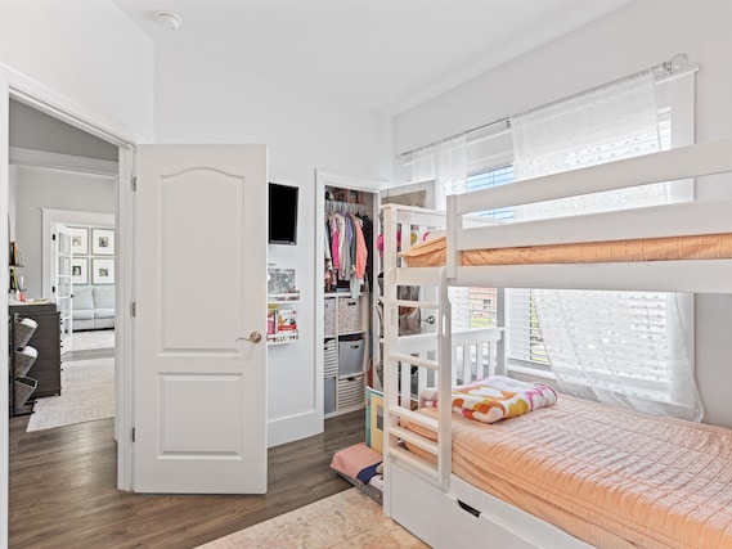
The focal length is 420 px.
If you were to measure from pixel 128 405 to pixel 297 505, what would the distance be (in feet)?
3.90

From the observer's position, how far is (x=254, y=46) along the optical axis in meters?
2.81

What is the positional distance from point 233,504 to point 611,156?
9.69 feet

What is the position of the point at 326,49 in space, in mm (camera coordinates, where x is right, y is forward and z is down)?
(-275, 2846, -1531)

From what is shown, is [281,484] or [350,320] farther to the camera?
[350,320]

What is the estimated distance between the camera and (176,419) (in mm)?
2496

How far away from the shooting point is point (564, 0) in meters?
2.41

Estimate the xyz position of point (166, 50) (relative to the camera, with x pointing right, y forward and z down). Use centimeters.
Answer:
(-131, 271, -147)

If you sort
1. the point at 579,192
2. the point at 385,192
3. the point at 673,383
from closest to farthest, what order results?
the point at 579,192, the point at 673,383, the point at 385,192

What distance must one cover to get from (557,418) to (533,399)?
15 centimetres

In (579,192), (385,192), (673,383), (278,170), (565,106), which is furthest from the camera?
(385,192)

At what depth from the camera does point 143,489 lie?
8.07 ft

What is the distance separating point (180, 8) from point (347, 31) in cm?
99

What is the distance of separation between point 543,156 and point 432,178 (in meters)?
1.00

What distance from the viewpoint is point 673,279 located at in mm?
1274

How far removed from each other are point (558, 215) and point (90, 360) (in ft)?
20.4

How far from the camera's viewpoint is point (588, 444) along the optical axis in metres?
1.85

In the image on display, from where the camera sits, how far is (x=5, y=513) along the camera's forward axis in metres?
1.59

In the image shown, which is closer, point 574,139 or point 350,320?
point 574,139

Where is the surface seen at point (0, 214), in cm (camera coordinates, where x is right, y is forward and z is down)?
(-140, 155, -23)

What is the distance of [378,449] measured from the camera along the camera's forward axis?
9.31ft

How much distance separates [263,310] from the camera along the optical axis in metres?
2.55

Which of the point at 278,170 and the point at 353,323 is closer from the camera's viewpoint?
the point at 278,170
